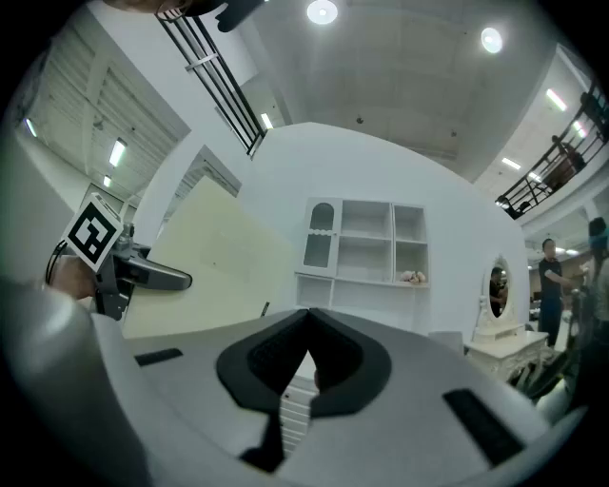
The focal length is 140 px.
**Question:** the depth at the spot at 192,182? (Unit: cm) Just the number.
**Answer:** 220.1

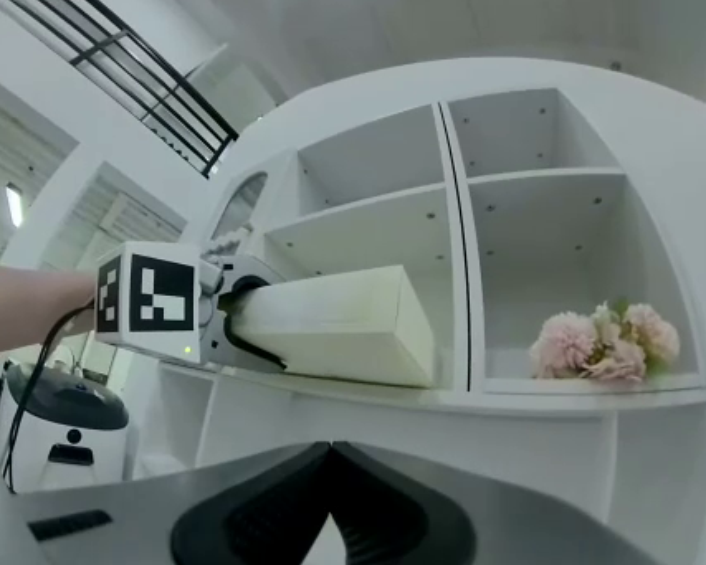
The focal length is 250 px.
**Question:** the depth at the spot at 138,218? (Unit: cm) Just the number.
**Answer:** 199.6

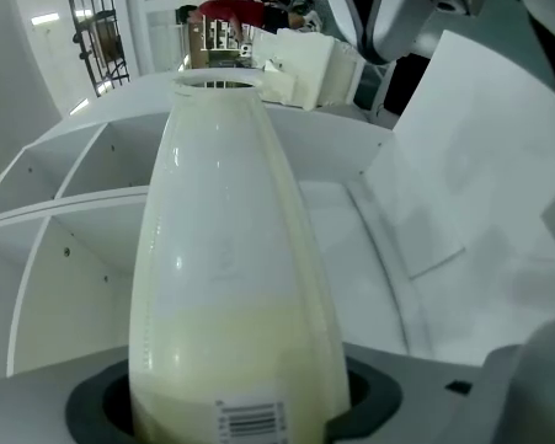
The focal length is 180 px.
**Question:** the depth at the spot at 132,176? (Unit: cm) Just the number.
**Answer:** 42.7

